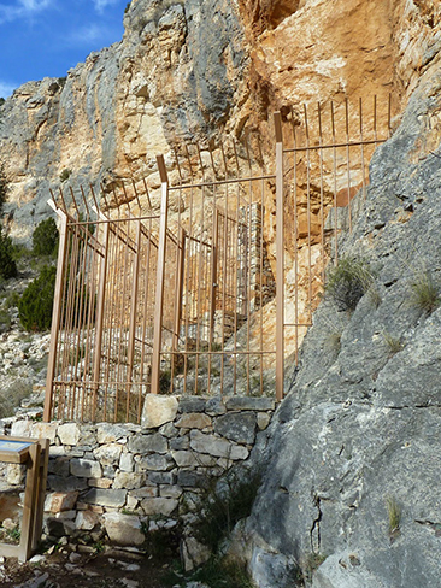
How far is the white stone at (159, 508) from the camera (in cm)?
487.5
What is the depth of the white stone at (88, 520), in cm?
495.3
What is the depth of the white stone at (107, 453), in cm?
523.8
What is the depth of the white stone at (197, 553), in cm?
409.0
